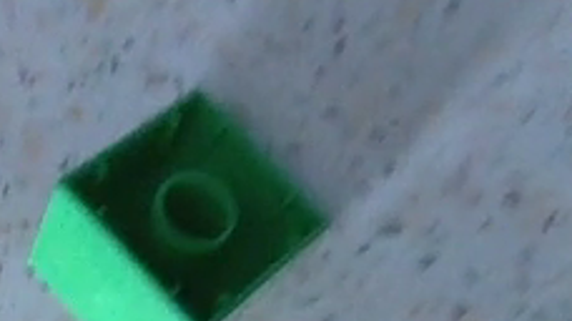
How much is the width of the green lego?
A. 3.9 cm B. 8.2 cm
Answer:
A
